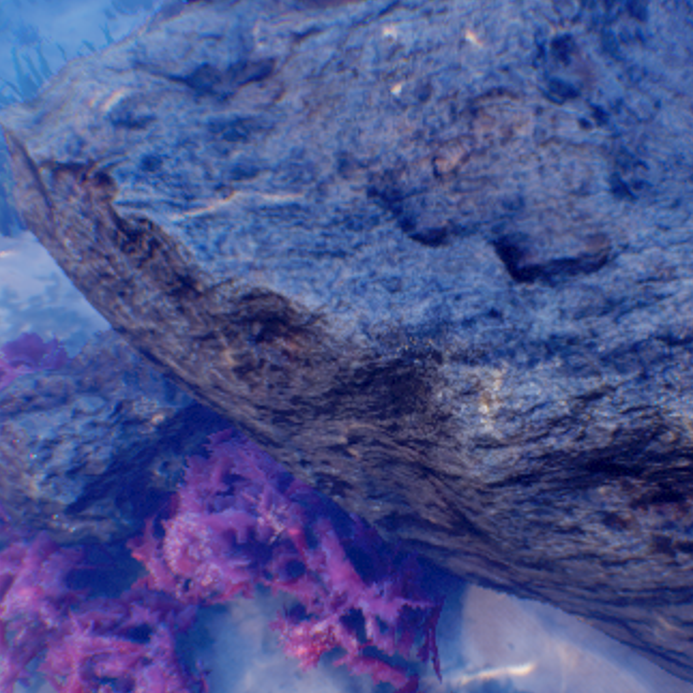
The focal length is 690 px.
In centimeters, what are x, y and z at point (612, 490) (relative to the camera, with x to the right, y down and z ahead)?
(153, 83, 375)

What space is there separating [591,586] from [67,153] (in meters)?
4.52

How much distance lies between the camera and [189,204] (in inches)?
170

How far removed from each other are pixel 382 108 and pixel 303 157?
23.8 inches

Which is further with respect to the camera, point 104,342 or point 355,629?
point 104,342

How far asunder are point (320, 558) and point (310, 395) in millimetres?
1914

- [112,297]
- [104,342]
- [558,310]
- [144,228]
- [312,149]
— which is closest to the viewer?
[558,310]

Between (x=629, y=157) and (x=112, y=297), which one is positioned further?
(x=112, y=297)

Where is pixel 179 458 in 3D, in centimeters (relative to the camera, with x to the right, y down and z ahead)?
(-145, 101, 612)

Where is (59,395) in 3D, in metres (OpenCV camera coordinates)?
(-2.41, 0.46, 6.06)

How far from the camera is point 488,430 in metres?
3.74

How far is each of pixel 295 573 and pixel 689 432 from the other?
143 inches

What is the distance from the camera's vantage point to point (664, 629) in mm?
4641

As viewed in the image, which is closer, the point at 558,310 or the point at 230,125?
the point at 558,310

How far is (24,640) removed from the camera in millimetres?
5948

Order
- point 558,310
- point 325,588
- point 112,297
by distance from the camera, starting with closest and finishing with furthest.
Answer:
point 558,310, point 112,297, point 325,588

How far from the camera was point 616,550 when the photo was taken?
392 cm

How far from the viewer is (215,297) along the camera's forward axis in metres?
4.23

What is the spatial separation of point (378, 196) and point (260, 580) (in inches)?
142

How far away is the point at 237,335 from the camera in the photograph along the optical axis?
4308 millimetres

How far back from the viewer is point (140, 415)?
5.85 m

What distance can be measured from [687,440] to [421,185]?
2.14 metres

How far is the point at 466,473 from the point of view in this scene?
391 cm
